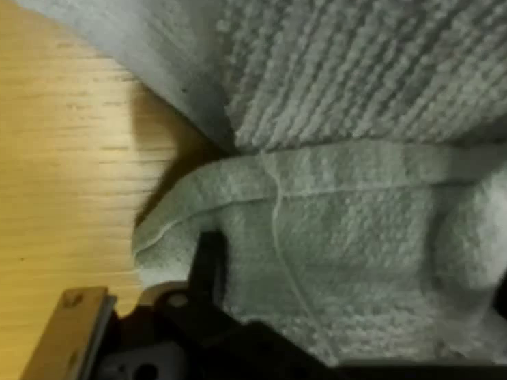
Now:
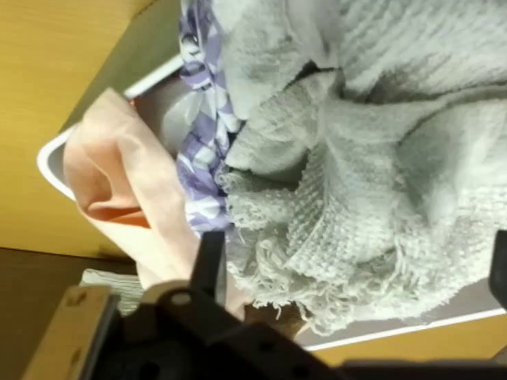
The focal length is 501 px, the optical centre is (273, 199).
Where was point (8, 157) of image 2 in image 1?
out of view
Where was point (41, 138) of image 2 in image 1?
out of view
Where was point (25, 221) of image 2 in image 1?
out of view
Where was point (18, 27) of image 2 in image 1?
out of view
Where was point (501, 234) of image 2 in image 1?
moved
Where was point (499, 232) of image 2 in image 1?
moved
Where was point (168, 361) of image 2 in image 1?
on the gripper
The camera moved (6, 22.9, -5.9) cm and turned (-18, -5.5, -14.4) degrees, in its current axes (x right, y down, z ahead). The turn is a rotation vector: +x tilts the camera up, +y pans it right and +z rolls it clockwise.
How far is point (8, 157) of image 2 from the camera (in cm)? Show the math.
In image 1: out of view, so can't triangulate
Depth by eye ≈ 55.1 cm
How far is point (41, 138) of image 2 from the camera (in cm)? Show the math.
In image 1: out of view, so can't triangulate
Depth by eye ≈ 52.2 cm
